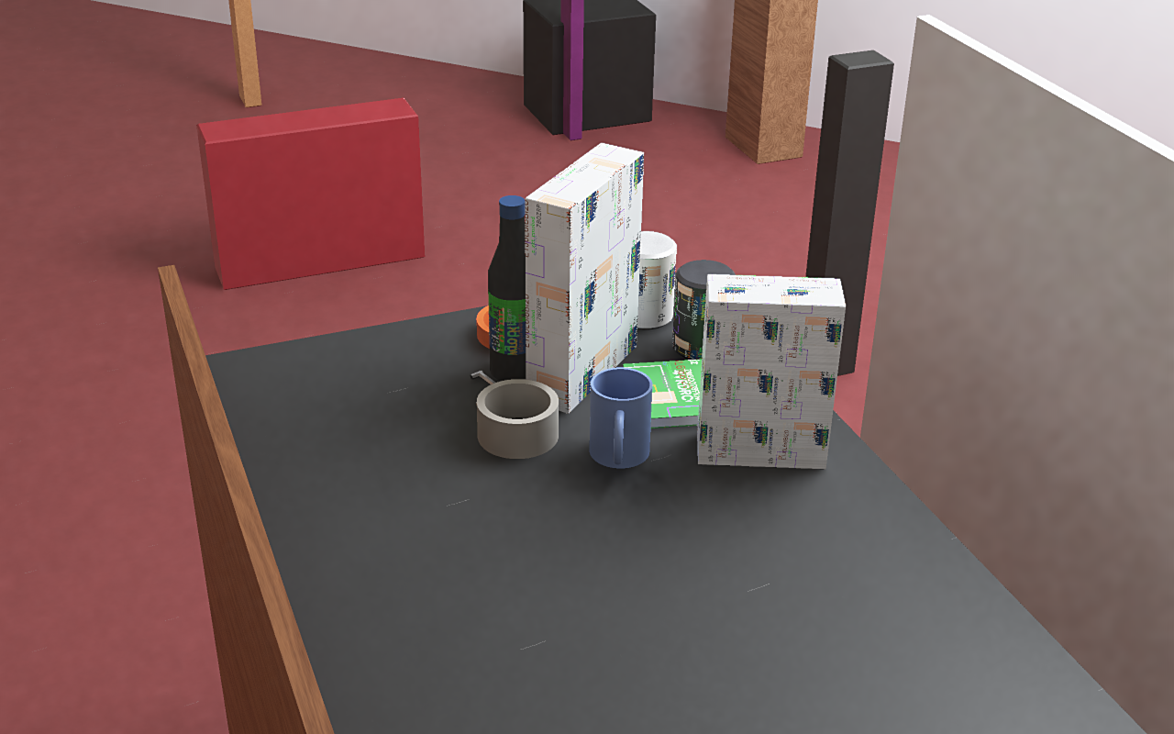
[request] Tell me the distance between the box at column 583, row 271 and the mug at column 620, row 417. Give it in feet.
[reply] 0.6
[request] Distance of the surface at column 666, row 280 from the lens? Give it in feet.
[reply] 6.3
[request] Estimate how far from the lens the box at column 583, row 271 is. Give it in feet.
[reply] 5.6
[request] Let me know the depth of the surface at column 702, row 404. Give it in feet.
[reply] 5.4
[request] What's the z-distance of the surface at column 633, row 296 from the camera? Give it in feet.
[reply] 6.1
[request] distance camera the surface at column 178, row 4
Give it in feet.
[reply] 17.4
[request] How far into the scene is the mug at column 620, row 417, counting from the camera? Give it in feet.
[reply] 5.3
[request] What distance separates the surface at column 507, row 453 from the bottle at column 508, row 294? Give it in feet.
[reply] 0.7
